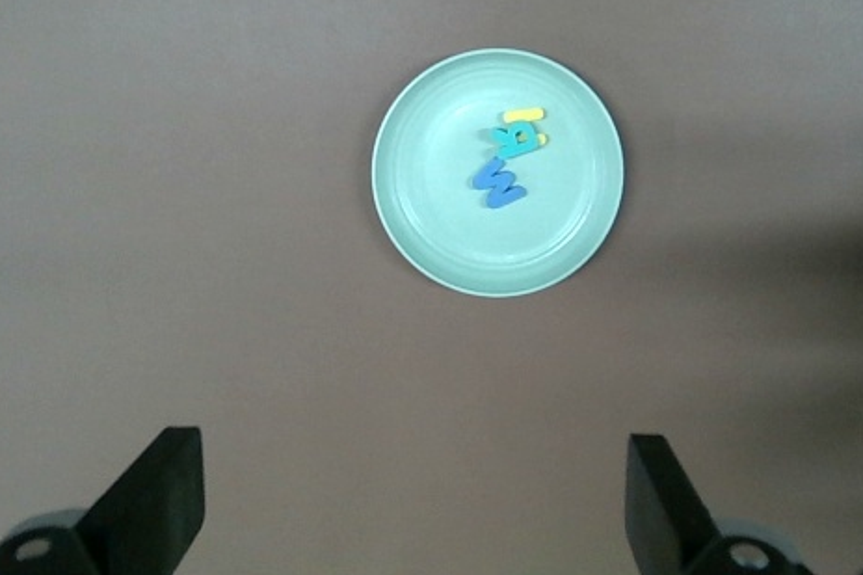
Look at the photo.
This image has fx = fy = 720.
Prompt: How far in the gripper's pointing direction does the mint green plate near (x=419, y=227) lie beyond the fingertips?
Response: 43.7 cm.

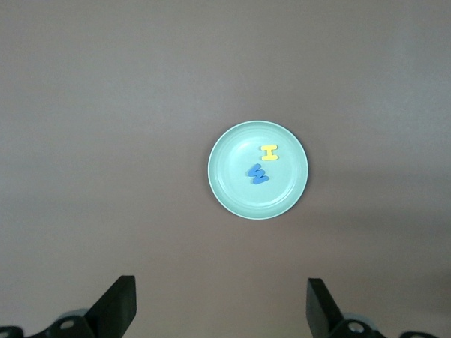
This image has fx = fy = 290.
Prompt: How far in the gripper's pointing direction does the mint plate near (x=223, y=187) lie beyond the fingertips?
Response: 44.5 cm.

